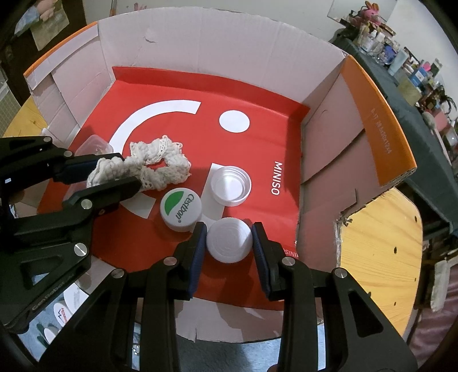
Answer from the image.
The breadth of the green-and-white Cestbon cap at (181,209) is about 3cm.
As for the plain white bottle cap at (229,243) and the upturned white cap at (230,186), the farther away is the upturned white cap.
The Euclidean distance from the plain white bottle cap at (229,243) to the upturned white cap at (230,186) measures 4cm.
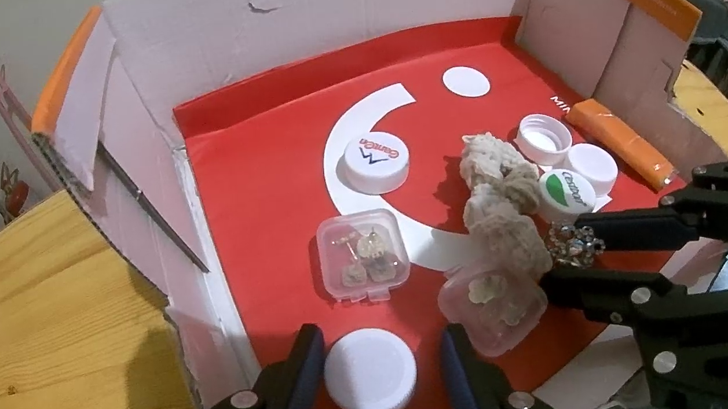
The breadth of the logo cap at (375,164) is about 3cm.
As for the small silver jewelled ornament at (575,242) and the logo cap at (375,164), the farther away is the logo cap.
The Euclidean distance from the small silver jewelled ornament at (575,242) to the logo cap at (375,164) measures 9cm.
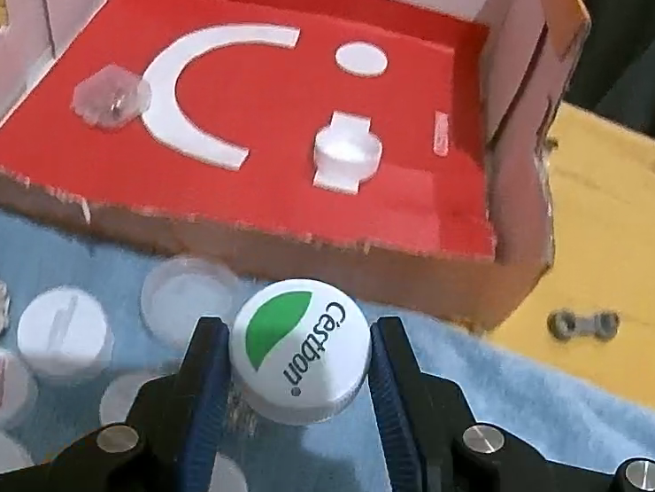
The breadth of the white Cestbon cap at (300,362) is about 3cm.
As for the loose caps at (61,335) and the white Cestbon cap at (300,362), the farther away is the loose caps.
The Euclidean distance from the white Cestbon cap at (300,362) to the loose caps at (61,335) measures 11cm.
